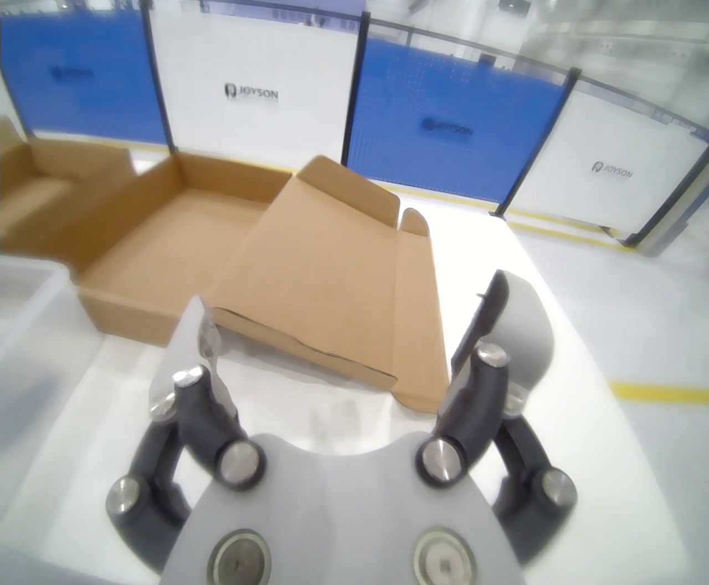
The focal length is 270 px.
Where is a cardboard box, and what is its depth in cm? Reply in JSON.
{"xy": [313, 271], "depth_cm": 32.4}
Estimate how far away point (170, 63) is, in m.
1.858
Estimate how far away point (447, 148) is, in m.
2.131
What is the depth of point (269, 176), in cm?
46.2
